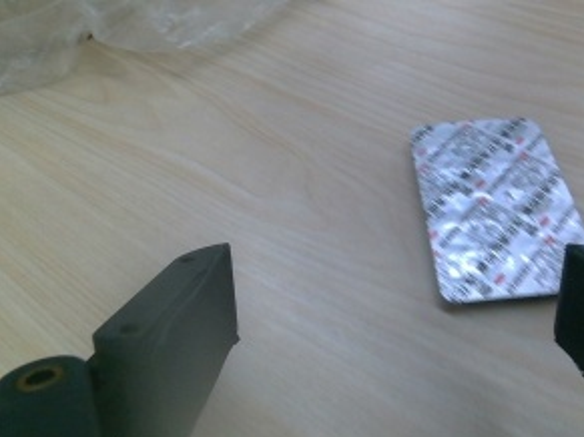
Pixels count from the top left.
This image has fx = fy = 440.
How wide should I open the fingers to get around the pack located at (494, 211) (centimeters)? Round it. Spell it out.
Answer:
Six centimetres
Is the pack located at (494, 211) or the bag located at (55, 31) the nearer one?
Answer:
The pack
